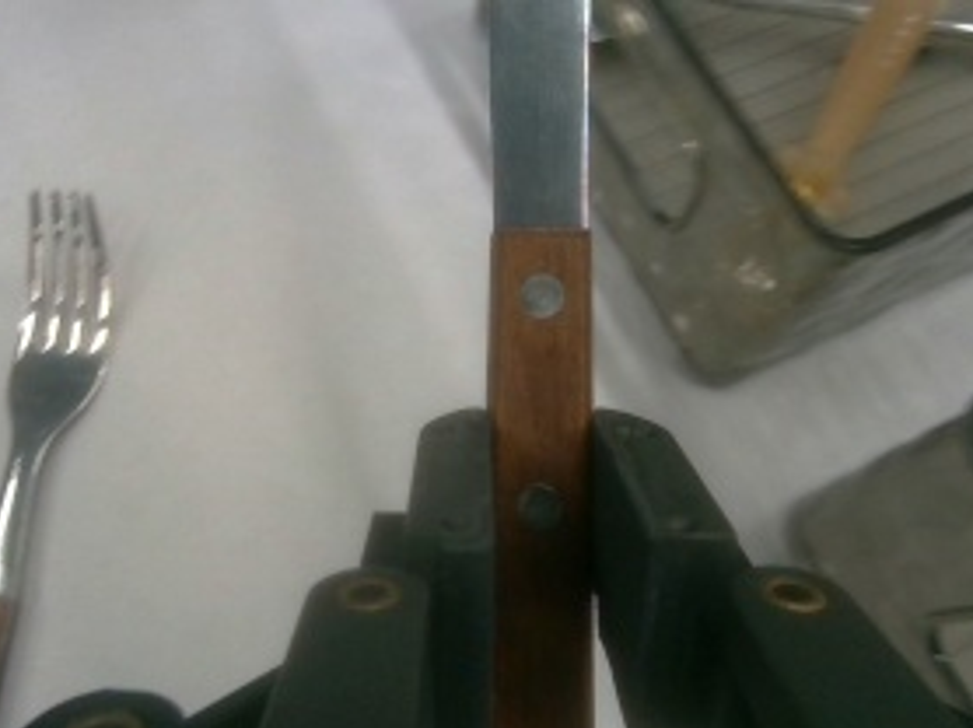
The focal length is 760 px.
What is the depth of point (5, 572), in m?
0.186
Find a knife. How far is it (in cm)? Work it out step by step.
Location: (537, 351)
Edges: (491, 420), (589, 420)
Size in the image = 589 − 491 = 98 px
True size ≈ 1.1 cm
Depth = focal length × true size / size in the image = 760 × 1.1 / 98 = 8.5 cm
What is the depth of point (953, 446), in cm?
13.3
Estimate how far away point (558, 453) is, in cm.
8.6
